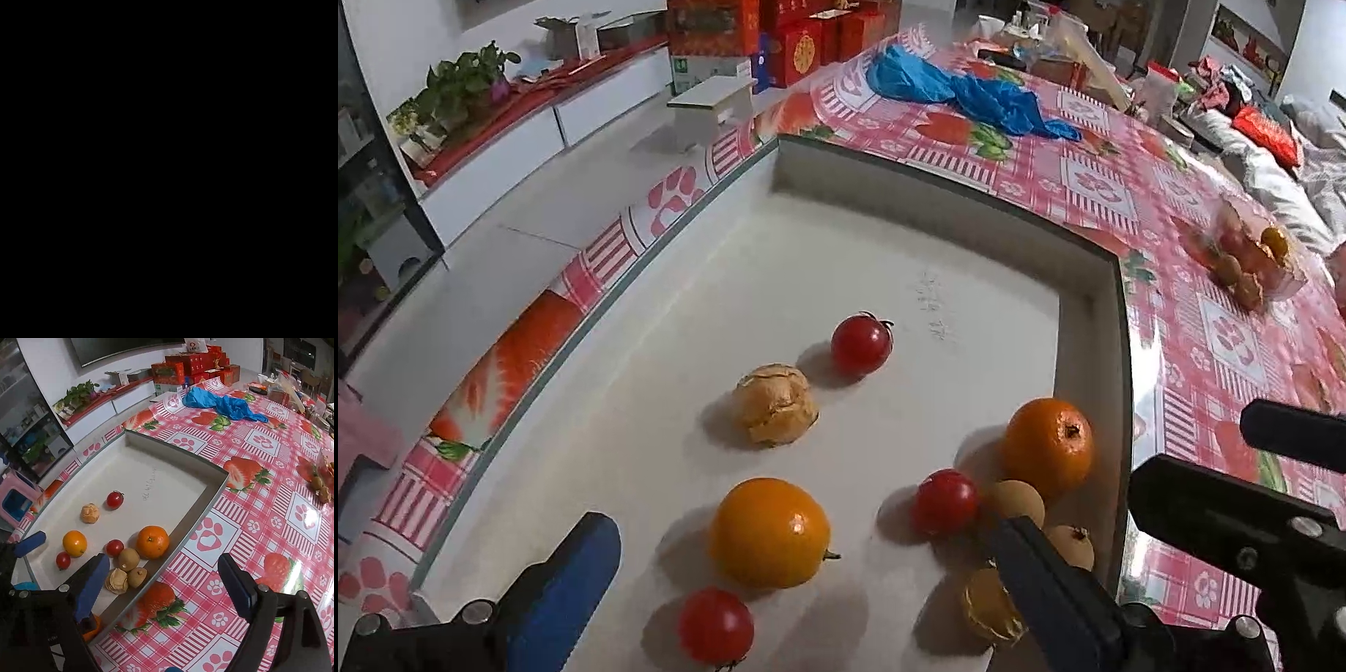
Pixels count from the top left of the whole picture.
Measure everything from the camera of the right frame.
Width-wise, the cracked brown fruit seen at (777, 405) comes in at 3cm.
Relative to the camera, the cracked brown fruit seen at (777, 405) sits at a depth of 15cm.
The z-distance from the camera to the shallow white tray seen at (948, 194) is 22cm.
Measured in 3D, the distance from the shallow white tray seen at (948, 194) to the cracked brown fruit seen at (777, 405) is 16cm.
